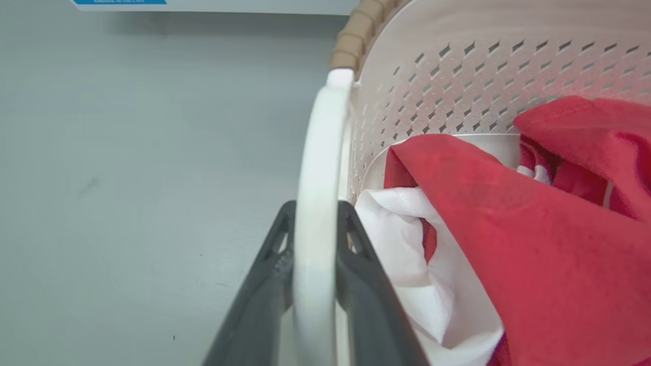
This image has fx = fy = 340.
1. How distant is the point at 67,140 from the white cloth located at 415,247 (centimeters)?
27.1 cm
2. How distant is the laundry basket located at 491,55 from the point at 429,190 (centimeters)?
7.3 cm
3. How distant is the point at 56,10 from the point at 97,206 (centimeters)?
17.5 cm
